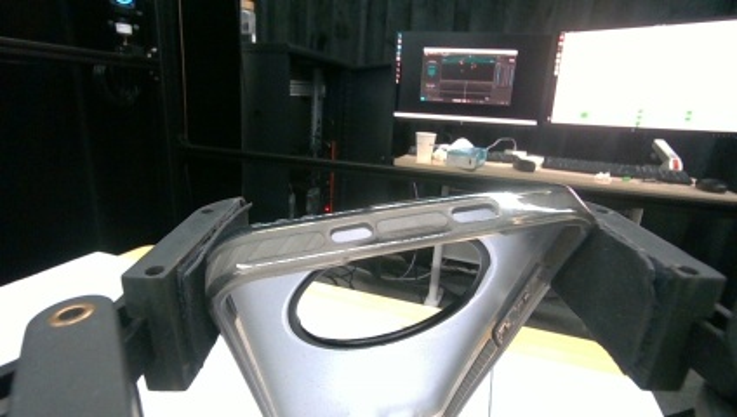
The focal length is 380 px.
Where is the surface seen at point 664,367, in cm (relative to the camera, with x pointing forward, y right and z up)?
(7.1, 5.7, -3.0)

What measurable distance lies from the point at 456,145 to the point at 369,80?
2.833 ft

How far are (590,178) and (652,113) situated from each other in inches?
14.61

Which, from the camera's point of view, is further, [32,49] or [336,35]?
[336,35]

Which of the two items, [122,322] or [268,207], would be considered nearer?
[122,322]

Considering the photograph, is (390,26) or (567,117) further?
(390,26)

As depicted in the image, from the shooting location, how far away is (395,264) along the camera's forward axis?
2.184 metres

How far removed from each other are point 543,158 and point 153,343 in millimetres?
1691

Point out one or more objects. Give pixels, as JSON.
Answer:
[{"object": "clear phone case", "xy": [383, 294]}]

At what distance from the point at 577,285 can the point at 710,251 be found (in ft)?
7.451

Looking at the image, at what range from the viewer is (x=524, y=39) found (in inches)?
57.73

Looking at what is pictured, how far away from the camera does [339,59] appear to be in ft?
6.594

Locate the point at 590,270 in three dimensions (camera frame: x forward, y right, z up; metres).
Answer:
(0.085, 0.050, -0.014)

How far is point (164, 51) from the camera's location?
4.598 feet

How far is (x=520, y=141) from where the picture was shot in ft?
5.352

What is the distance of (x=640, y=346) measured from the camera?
0.073 m

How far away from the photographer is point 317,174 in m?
2.232

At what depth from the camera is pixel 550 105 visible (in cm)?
146.7
